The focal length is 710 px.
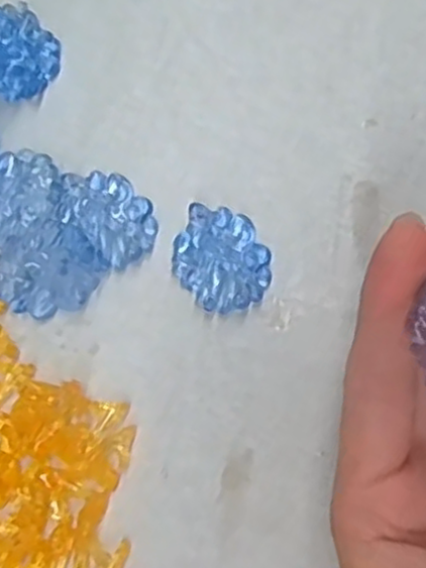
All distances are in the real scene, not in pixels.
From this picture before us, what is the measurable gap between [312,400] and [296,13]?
141mm

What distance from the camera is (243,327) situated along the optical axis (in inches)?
9.23

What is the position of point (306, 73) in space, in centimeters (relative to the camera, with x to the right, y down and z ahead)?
(3.4, -7.7, 25.4)

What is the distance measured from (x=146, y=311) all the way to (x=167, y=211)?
0.036 meters

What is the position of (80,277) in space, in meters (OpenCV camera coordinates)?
(-0.043, -0.002, 0.235)

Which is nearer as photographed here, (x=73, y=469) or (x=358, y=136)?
(x=73, y=469)

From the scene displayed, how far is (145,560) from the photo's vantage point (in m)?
0.219

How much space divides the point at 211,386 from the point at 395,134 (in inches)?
4.28

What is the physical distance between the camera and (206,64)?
258 mm

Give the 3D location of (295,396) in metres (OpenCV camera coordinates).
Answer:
(0.027, 0.036, 0.228)

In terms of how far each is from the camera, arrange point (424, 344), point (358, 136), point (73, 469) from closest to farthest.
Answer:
point (424, 344) < point (73, 469) < point (358, 136)

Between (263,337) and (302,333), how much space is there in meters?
0.013

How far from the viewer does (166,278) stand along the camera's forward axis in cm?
23.9

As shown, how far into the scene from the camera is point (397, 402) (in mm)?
160

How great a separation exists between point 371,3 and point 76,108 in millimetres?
115

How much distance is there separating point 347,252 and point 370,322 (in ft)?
0.273

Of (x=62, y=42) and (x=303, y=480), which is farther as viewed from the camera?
(x=62, y=42)

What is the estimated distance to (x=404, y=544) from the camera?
0.168m

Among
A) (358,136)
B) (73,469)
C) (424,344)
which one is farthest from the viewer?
(358,136)

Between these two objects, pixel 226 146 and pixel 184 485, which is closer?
pixel 184 485

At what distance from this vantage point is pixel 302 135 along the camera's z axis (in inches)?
9.82

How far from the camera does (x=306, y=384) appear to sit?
0.229 metres

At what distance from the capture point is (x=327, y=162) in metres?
0.246
